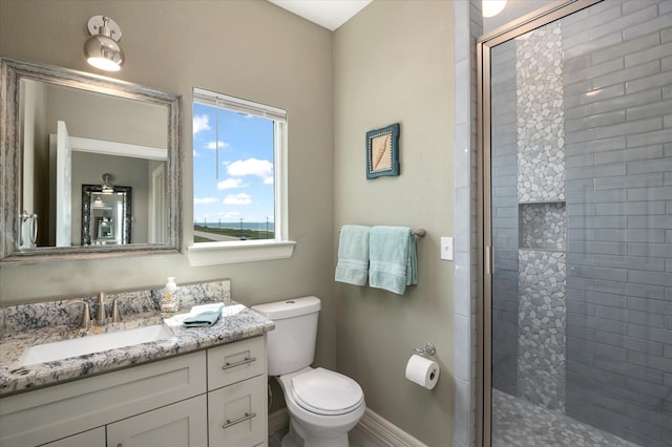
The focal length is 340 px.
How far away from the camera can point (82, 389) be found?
111 centimetres

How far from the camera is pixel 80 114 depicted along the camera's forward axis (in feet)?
5.04

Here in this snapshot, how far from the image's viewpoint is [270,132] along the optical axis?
7.29ft

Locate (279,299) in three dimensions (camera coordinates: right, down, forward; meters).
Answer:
(-0.36, 0.49, 2.15)

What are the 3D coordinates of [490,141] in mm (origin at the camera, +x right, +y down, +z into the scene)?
(734, -391, 1600)

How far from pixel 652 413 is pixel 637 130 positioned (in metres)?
1.02

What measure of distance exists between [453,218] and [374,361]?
1052 mm

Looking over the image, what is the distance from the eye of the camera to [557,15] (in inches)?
55.1

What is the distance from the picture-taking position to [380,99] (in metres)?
2.05

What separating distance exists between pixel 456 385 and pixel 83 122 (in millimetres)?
2157

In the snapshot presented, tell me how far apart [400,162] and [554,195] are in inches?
31.0

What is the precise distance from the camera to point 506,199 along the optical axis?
5.14ft

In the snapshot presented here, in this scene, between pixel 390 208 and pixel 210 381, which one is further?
pixel 390 208

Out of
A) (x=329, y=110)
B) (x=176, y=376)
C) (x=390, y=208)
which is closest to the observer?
(x=176, y=376)

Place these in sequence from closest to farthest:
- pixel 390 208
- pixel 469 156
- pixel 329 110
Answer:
pixel 469 156, pixel 390 208, pixel 329 110

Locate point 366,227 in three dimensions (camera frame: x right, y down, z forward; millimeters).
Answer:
(188, 22, 2045)

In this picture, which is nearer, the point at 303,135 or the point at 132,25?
the point at 132,25

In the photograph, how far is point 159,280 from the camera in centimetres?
173

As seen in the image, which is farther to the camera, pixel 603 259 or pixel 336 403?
pixel 336 403

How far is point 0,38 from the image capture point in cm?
138

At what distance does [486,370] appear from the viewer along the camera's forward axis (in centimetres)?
161

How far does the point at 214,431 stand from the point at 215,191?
1233mm

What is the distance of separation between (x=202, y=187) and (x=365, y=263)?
41.3 inches
